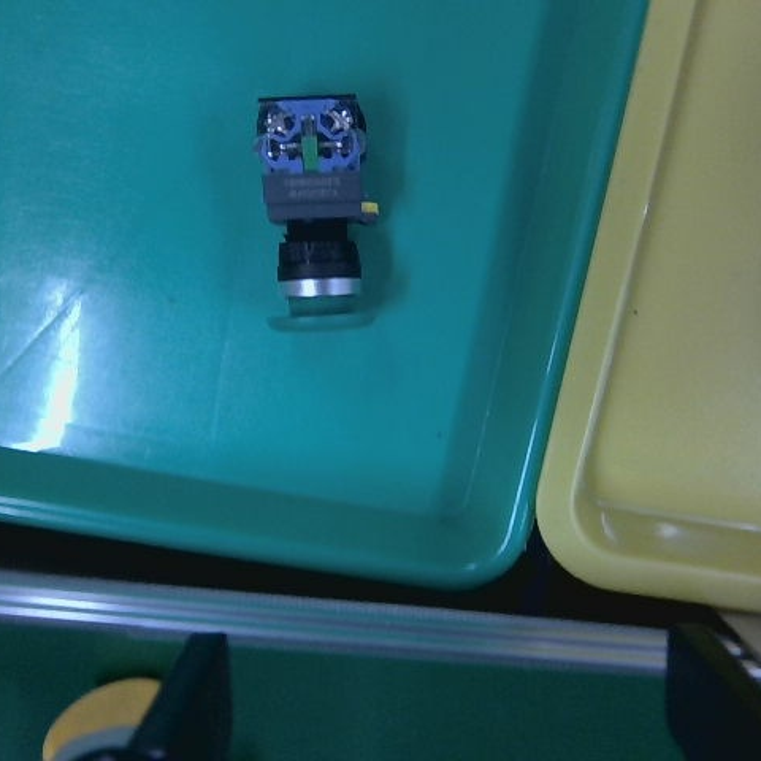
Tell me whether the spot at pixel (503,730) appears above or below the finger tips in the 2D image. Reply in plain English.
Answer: In the 2D image, the spot at pixel (503,730) is below the finger tips.
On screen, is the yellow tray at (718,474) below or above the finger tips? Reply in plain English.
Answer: In the photo, the yellow tray at (718,474) is above the finger tips.
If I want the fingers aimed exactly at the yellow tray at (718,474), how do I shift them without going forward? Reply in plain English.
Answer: The in-plane displacement between the gripper axis and the yellow tray at (718,474) amounts to 12.2 centimeters to the right and 0.4 centimeters up.
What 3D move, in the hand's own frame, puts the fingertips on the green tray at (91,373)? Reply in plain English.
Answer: The hand-frame displacement from the fingertips to the green tray at (91,373) is 12.6 centimeters to the left, 4.6 centimeters up and 12.9 centimeters forward.
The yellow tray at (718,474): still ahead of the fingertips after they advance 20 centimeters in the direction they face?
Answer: no
